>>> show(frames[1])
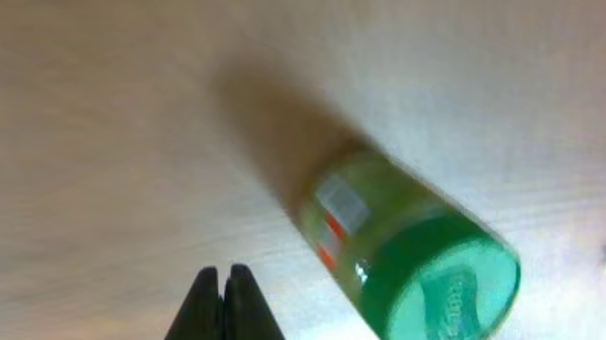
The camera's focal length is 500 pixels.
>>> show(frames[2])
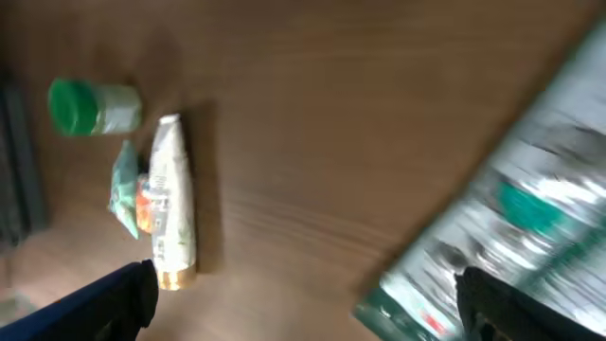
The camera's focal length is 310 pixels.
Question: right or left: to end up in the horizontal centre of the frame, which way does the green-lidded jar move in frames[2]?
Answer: right

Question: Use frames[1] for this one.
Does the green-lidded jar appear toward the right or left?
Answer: right

